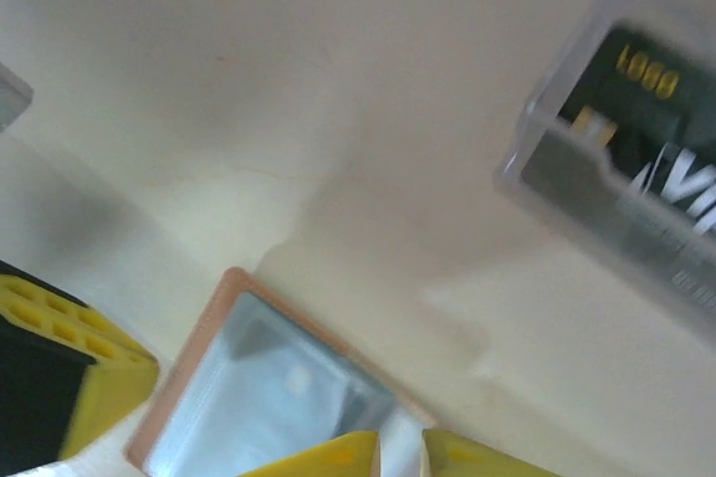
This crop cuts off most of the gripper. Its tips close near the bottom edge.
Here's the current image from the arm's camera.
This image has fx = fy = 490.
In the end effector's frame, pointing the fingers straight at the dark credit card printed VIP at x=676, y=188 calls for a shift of 7.5 cm right and 3.5 cm up.
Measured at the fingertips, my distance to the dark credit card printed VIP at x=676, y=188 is 10.3 cm.
